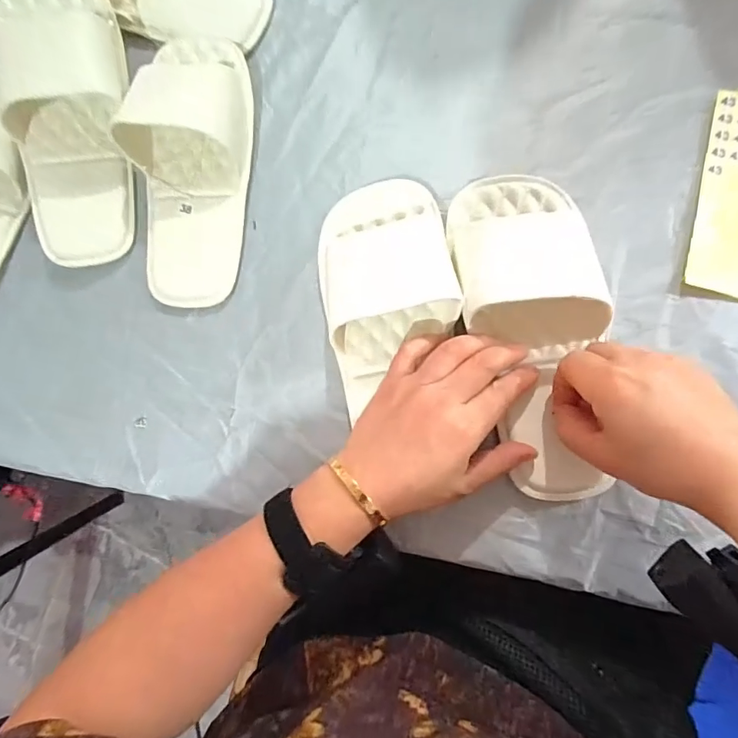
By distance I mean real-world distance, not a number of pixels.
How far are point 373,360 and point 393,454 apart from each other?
0.084 m

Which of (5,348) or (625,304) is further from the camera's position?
(5,348)

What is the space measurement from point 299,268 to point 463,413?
183mm

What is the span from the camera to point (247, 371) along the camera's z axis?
0.374 meters

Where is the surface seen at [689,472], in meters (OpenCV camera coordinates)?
(0.162, 0.052, 0.237)

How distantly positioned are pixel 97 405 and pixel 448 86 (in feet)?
1.301

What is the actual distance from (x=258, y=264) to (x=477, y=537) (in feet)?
0.896

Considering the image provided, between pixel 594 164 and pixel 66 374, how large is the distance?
47.0cm

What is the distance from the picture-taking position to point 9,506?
1.249 meters

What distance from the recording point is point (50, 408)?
0.409 m

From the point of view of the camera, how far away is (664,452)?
0.243 metres

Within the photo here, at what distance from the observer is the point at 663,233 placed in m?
0.348

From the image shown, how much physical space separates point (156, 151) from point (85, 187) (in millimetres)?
83

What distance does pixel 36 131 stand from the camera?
0.400 meters

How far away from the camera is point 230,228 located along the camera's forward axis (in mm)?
390

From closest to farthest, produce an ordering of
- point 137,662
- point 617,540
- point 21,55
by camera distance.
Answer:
point 137,662 < point 617,540 < point 21,55

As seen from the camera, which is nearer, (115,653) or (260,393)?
(115,653)

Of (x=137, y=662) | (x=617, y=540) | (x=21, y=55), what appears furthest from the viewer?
(x=21, y=55)

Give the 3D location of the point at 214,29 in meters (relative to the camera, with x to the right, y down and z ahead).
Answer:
(-0.136, -0.298, 0.412)

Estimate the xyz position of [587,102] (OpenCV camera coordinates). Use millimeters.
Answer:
(171, -208, 366)

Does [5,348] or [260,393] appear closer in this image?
[260,393]

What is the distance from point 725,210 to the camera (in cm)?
34.7

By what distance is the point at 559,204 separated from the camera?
0.350 meters
